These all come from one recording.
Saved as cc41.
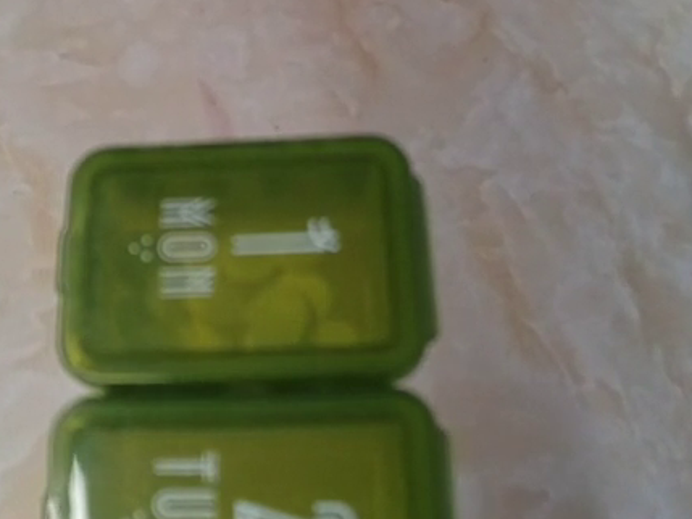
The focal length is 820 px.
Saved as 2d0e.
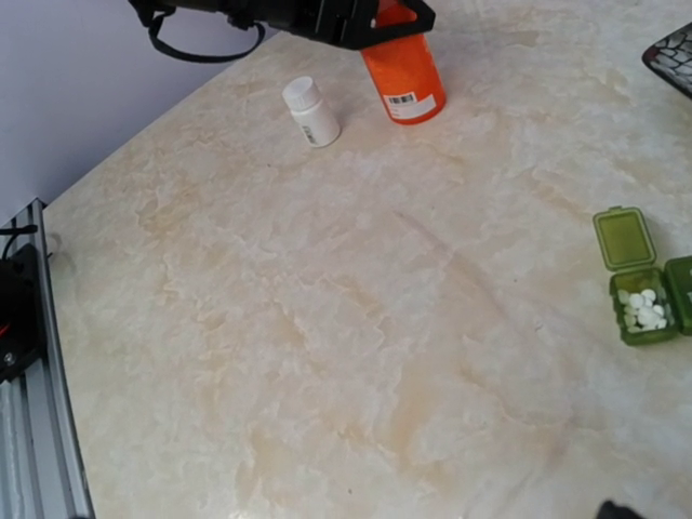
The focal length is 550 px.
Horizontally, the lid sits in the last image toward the right.
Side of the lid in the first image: left.
